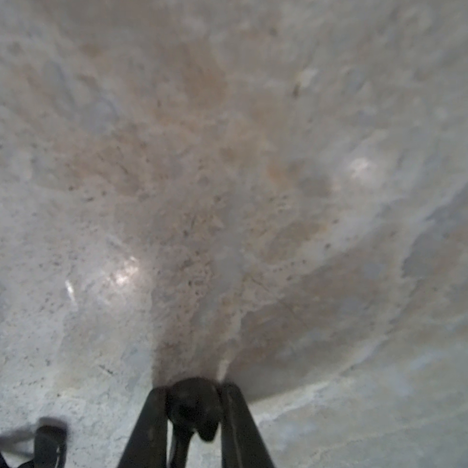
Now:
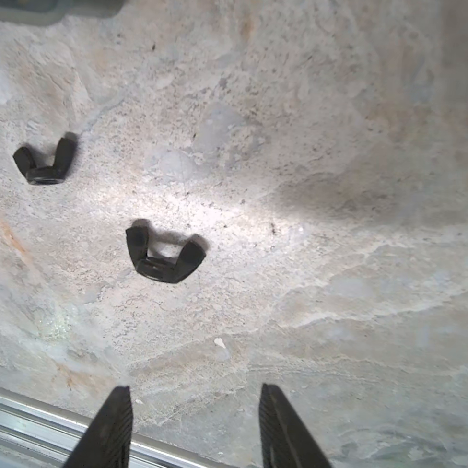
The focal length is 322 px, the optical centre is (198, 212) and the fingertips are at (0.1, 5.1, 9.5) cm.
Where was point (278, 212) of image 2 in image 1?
[94, 350]
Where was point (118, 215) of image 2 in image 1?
out of view
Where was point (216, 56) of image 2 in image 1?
out of view
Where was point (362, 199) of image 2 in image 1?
[166, 281]
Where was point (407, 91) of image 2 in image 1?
[82, 123]
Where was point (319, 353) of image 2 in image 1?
[290, 459]
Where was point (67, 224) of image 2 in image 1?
out of view
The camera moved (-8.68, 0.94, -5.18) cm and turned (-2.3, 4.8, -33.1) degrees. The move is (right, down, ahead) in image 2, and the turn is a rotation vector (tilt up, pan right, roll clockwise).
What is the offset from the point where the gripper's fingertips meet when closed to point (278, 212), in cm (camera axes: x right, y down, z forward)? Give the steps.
Same point in image 1: (94, 350)
Lens distortion: small
Corrected for the turn = (94, 350) rotated by (2.3, -4.8, 33.1) degrees = (9, 252)
Shift in x = 9 - 278 = -269 px
Pixels from centre = 9 - 198 = -189 px
Depth = (focal length · move right - pixels from centre · move ahead) / shift = (322 · (-8.68) - (-189) · (-5.18)) / (-269) = (-2794.96 - 979.02) / (-269) = -3773.98 / (-269) = 14.0 cm
Right of the camera = (x - centre x) · depth / focal length = (278 - 198) · 14.0 / 322 = 3.5 cm
Down from the camera = (y - centre y) · depth / focal length = (212 - 212) · 14.0 / 322 = 0.0 cm
Offset = (right, down, depth) - fingertips = (3.5, 0.0, 14.0) - (0.1, 5.1, 9.5) = (3.4, -5.1, 4.5) cm
Would the fingertips close on that exact spot? no
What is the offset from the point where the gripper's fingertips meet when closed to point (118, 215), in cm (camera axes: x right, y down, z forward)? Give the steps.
Same point in image 1: out of view, so can't triangulate
Depth ≈ 16.5 cm
Right of the camera = (x - centre x) · depth / focal length = (118 - 198) · 16.5 / 322 = -4.1 cm
Down from the camera = (y - centre y) · depth / focal length = (215 - 212) · 16.5 / 322 = 0.2 cm
Offset = (right, down, depth) - fingertips = (-4.1, 0.2, 16.5) - (0.1, 5.1, 9.5) = (-4.2, -4.9, 7.0) cm
Would the fingertips close on that exact spot? no
